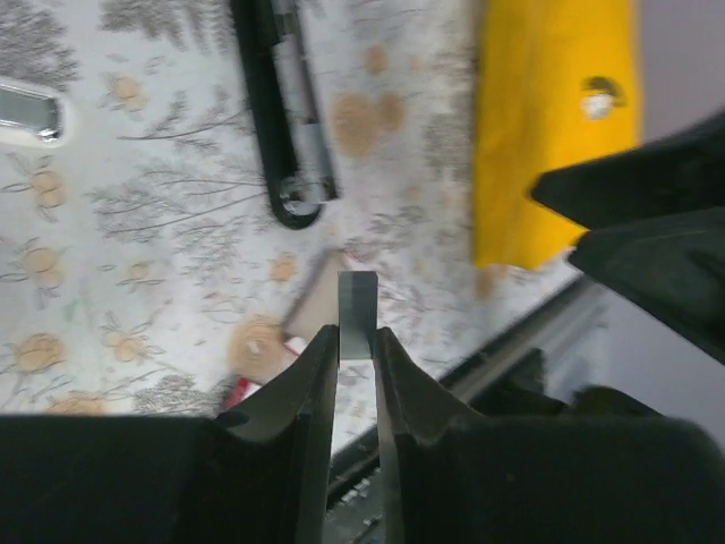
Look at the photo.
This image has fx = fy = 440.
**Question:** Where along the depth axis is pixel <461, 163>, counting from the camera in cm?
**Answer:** 40.8

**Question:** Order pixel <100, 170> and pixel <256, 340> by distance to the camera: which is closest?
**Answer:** pixel <100, 170>

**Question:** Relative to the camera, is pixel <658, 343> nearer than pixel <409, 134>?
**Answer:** No.

